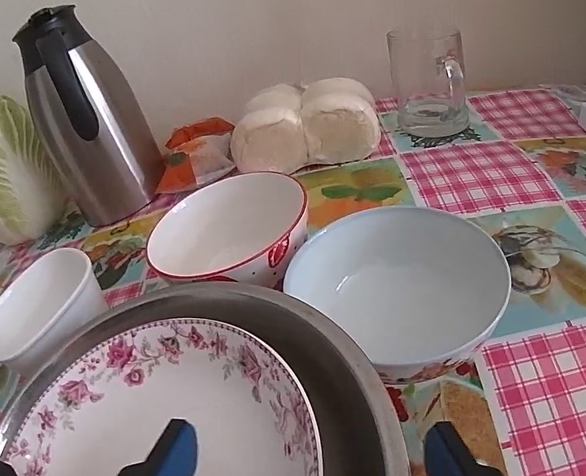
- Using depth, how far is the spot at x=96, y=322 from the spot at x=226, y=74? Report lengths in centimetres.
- 44.3cm
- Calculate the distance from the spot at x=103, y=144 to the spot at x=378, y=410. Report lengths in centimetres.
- 41.4cm
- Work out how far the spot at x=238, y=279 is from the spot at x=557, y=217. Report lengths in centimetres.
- 24.9cm
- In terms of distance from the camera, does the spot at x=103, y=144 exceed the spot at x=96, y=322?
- Yes
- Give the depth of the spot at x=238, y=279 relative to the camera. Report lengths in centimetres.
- 22.7cm
